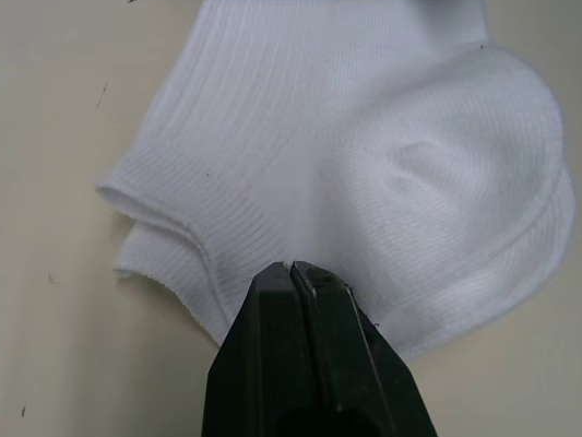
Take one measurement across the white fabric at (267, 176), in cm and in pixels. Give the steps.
Physical size ~ 9.9 cm
Endpoints: (104, 180), (565, 169)
Size in pixels = sqrt((565 - 104)**2 + (180 - 169)**2) = 461 px
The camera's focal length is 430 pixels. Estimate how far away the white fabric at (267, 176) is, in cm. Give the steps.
Depth = focal length * physical size / size in pixels = 430 * 9.9 / 461 = 9.2 cm
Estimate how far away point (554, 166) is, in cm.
8.5
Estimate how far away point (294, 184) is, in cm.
10.2
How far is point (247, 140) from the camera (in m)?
0.10
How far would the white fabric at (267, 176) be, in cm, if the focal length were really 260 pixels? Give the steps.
Depth = focal length * physical size / size in pixels = 260 * 9.9 / 461 = 5.6 cm
